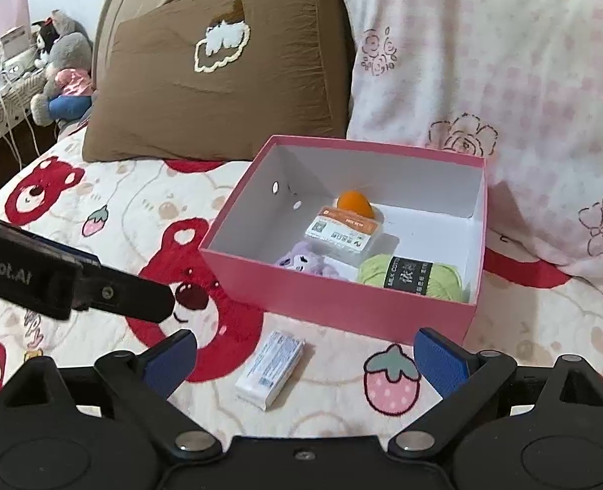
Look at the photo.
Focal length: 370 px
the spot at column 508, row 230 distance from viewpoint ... 44 cm.
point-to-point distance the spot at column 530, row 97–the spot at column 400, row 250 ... 26 cm.
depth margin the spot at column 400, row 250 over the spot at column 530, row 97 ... 11 cm.
